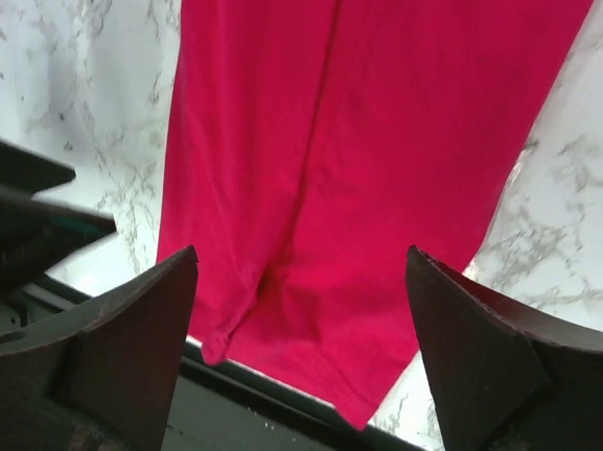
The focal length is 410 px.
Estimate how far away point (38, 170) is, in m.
0.307
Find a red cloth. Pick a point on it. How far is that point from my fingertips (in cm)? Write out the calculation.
Where the fingertips would meet: pixel (299, 258), depth ~ 14.9 cm
Red cloth: pixel (362, 90), depth ~ 23.6 cm
Ahead = object depth - fingertip depth = 23.6 - 14.9 = 8.7 cm
Right of the fingertips ~ 3.5 cm
Down from the fingertips ~ -8.5 cm
Total distance = sqrt(ahead**2 + right**2 + down**2) = sqrt(8.7**2 + 3.5**2 + (-8.5)**2) = 12.7 cm
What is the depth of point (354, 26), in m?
0.228
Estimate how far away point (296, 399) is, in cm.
33.3
